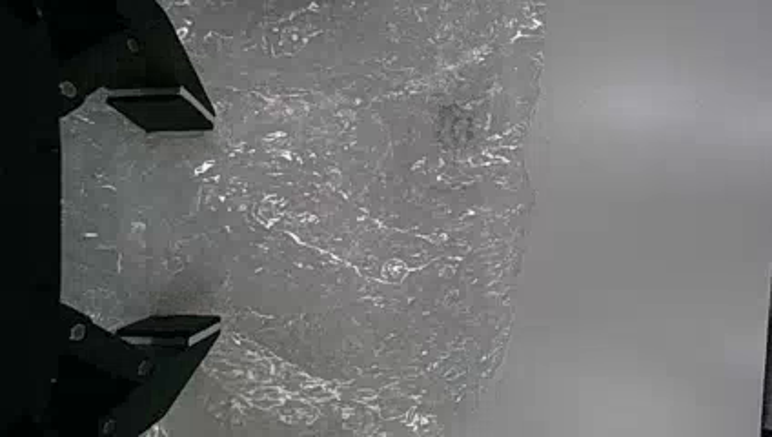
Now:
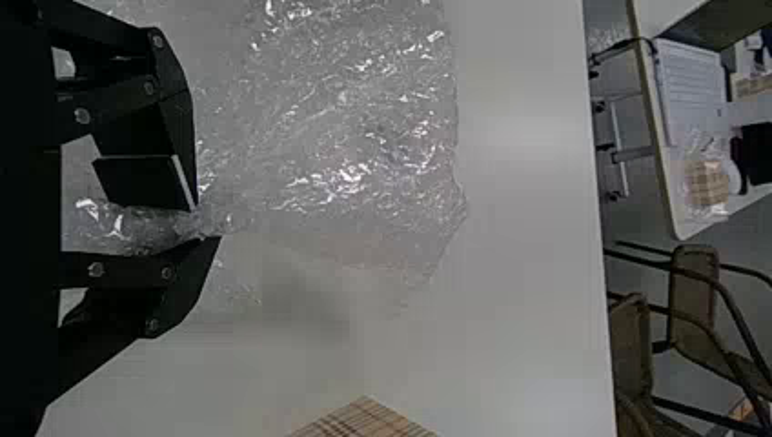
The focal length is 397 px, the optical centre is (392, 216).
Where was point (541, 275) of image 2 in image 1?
[683, 314]
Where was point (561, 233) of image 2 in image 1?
[724, 251]
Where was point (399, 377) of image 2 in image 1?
out of view
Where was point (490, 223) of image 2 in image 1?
[614, 230]
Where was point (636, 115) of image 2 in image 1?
out of view
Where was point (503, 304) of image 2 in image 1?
[618, 357]
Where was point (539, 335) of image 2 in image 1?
[668, 404]
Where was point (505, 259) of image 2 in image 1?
[630, 288]
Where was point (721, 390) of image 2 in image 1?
out of view
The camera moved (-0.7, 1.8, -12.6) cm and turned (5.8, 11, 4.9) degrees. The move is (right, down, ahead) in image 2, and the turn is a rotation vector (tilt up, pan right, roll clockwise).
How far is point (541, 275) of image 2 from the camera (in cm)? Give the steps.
In image 1: (683, 314)
Lens distortion: small
Corrected for the turn = (683, 314) rotated by (-5.8, -11, -4.9) degrees = (593, 324)
Disparity in x = 593 − 541 = 52 px
Pixels from centre = 593 − 392 = 201 px
Depth = (focal length × move right − pixels from centre × move ahead) / disparity = (397 × (-0.7) − 201 × (-12.6)) / 52 = (-277.9 − (-2532.6)) / 52 = 2254.7 / 52 = 43.4 cm
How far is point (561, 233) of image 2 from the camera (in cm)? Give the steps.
In image 1: (724, 251)
Lens distortion: small
Corrected for the turn = (724, 251) rotated by (-5.8, -11, -4.9) degrees = (617, 263)
Disparity in x = 617 − 561 = 56 px
Pixels from centre = 617 − 392 = 225 px
Depth = (focal length × move right − pixels from centre × move ahead) / disparity = (397 × (-0.7) − 225 × (-12.6)) / 56 = (-277.9 − (-2835)) / 56 = 2557.1 / 56 = 45.7 cm
